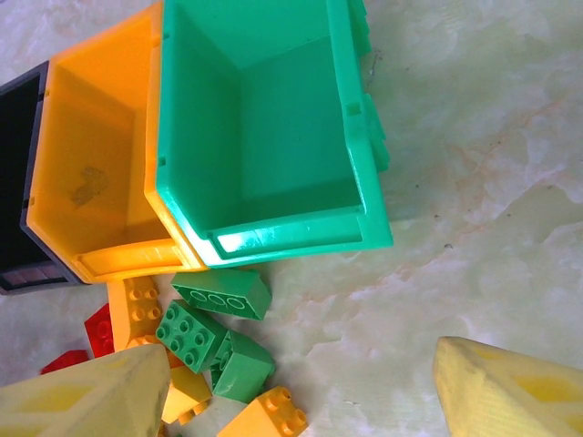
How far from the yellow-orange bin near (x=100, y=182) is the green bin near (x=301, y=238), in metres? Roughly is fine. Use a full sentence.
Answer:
Between the green bin near (x=301, y=238) and the yellow-orange bin near (x=100, y=182), the distance is 0.19 m.
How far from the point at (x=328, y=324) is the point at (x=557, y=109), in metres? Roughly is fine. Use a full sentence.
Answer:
Between the point at (x=557, y=109) and the point at (x=328, y=324), the distance is 0.19 m.
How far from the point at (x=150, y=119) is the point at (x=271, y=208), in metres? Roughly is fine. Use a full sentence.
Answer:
Between the point at (x=271, y=208) and the point at (x=150, y=119), the distance is 0.10 m.
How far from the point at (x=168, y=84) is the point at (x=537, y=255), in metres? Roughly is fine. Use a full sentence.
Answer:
Between the point at (x=537, y=255) and the point at (x=168, y=84), the distance is 0.24 m.
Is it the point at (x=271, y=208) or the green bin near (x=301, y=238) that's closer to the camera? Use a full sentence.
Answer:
In this photo, of the point at (x=271, y=208) and the green bin near (x=301, y=238), the one closer to the camera is the green bin near (x=301, y=238).
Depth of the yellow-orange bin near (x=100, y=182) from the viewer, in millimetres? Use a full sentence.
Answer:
The yellow-orange bin near (x=100, y=182) is at a depth of 294 mm.
